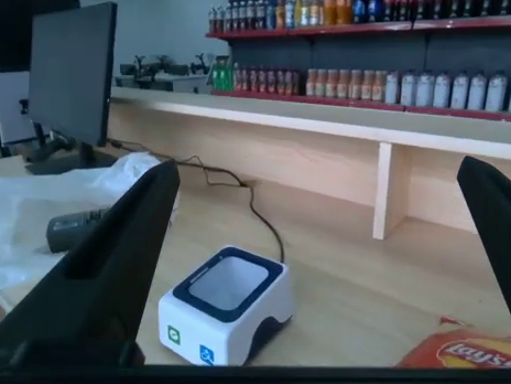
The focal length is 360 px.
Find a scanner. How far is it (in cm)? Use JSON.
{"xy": [225, 318], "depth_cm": 32.6}
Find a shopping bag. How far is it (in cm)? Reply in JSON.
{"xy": [10, 224], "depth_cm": 53.4}
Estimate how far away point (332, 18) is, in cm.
211.9
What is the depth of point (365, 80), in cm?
209.9
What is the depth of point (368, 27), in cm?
199.4
